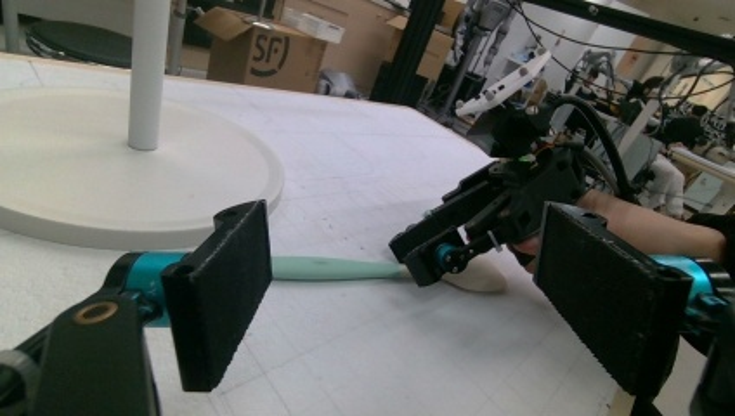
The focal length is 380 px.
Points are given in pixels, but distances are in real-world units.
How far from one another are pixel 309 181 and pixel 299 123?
0.145 m

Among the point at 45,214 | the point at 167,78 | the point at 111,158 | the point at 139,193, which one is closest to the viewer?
the point at 45,214

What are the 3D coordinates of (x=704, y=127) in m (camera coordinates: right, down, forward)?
(2.896, -0.686, 3.210)

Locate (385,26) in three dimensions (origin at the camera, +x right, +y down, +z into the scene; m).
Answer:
(0.152, -1.542, 3.206)

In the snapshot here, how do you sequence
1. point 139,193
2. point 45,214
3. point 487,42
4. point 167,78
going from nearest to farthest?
point 45,214 < point 139,193 < point 167,78 < point 487,42

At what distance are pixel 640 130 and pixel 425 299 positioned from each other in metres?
3.449

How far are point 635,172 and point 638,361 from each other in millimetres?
3640

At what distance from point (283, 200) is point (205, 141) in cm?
8.5

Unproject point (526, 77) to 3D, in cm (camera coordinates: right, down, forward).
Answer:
(10.3, -8.4, 24.3)

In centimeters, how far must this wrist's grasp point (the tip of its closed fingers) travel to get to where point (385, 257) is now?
17.5

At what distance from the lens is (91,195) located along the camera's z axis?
0.211m

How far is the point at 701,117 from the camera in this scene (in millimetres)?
3269

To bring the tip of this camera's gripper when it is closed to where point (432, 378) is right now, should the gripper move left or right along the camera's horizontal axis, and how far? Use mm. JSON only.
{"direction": "right", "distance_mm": 25}

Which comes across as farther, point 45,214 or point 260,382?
point 45,214

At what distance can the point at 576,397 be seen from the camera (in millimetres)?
231

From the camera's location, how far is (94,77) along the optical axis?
0.368 m

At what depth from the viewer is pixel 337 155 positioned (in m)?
0.420

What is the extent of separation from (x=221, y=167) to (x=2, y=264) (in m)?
0.142

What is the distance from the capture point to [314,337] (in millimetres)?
198

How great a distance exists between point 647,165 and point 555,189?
11.623 feet

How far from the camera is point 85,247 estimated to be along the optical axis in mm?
193

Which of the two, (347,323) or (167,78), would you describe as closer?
(347,323)

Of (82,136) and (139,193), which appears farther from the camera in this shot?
(82,136)

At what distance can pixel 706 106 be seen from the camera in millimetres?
3269

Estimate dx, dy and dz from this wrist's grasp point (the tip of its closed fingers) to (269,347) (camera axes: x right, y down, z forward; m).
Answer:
(-0.058, 0.061, 0.070)

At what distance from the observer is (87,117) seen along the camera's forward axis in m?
0.280

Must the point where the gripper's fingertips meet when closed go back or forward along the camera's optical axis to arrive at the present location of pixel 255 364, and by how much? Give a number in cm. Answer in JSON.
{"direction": "forward", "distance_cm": 5.9}
